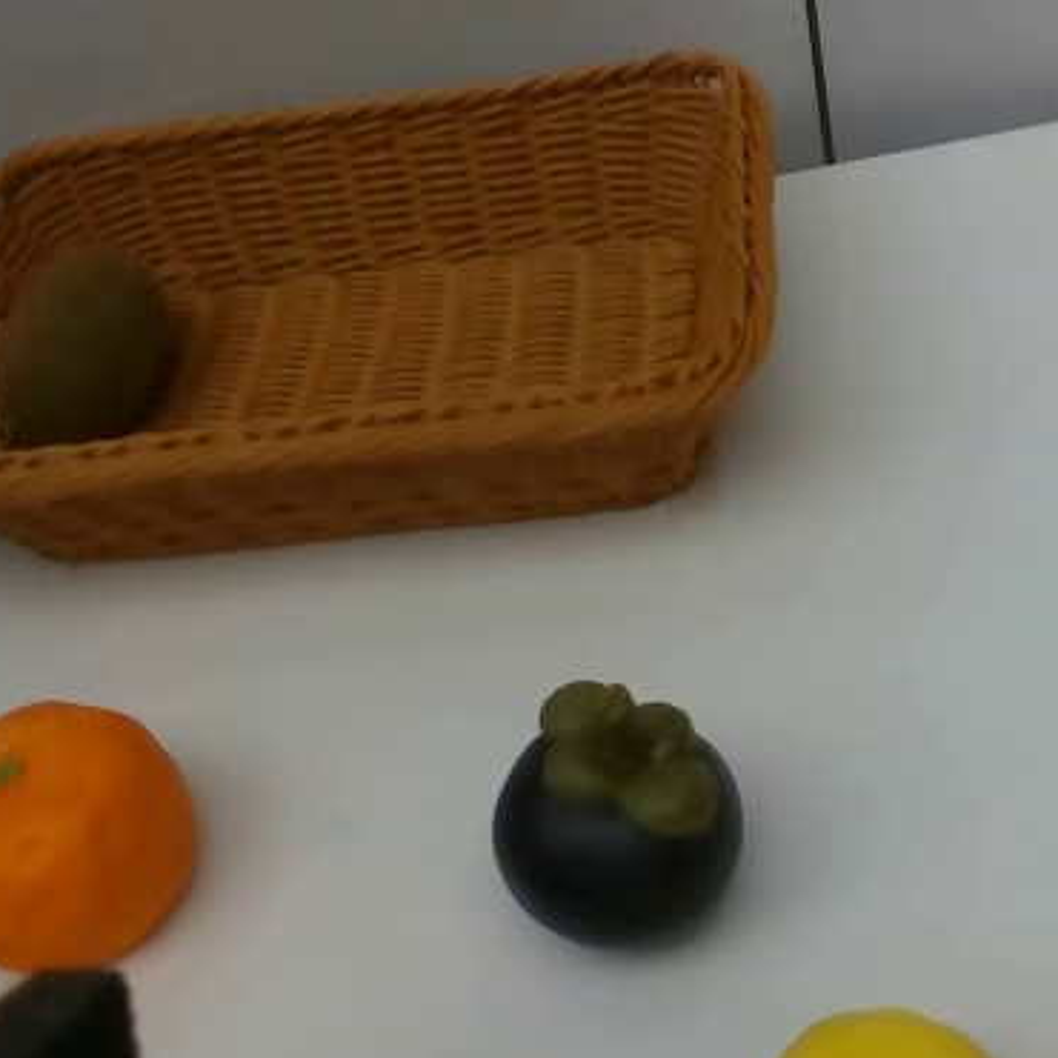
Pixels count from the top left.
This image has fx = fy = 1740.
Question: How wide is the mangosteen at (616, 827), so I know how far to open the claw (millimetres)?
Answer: 59 millimetres

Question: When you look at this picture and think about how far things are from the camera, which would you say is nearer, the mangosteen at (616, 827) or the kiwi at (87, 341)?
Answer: Should be the mangosteen.

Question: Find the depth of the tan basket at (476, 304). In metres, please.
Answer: Maybe 0.663 metres.

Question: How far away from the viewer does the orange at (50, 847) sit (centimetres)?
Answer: The orange at (50, 847) sits about 43.9 centimetres away.

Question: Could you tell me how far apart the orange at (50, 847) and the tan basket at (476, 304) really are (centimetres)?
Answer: Roughly 29.4 centimetres in a straight line.

